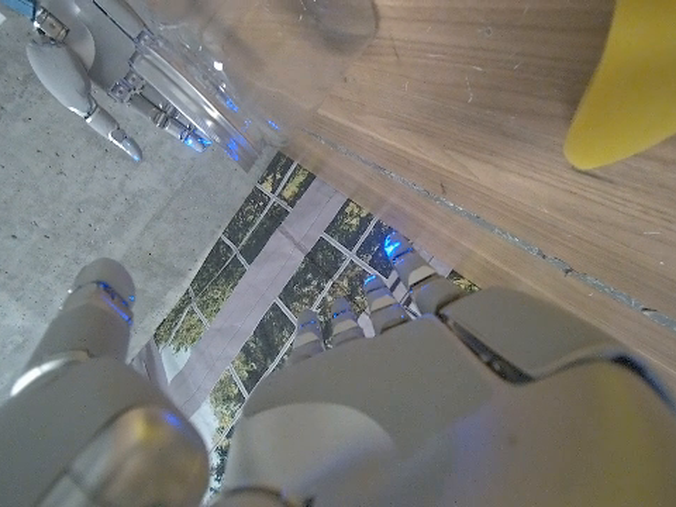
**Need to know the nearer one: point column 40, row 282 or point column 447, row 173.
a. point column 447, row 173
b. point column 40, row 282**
a

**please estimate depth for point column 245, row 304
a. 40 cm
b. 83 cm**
b

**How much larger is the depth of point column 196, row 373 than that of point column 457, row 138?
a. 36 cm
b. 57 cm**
b

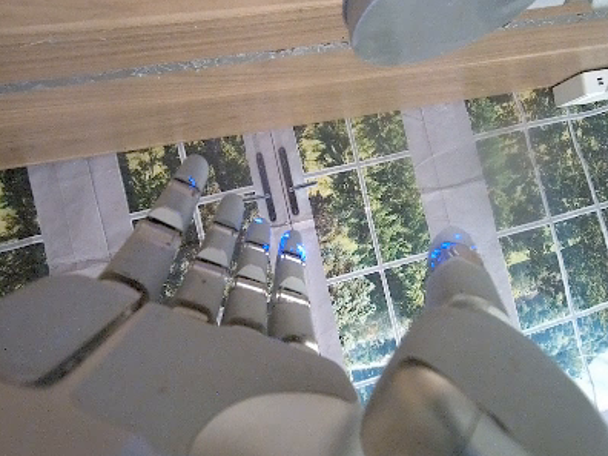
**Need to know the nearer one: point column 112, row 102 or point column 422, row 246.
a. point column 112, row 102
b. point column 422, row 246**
a

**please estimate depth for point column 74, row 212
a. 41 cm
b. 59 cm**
b

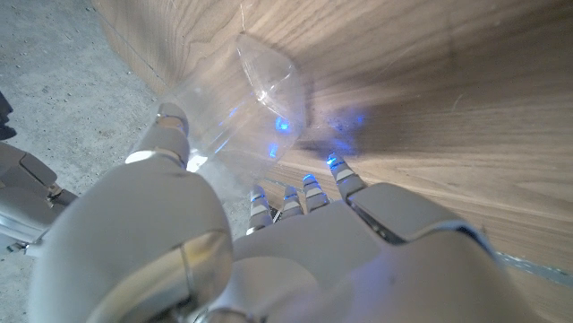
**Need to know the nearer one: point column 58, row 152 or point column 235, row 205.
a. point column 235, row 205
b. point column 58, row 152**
b

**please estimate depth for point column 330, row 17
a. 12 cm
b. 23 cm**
a

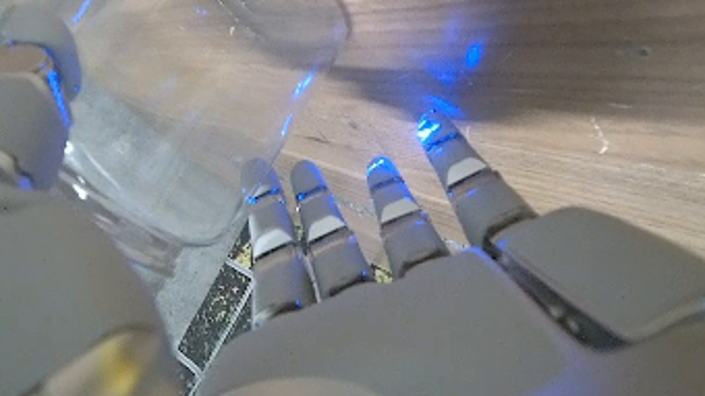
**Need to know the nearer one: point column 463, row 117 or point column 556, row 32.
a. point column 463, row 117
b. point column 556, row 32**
b

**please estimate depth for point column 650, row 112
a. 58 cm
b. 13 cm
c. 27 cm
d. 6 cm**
b

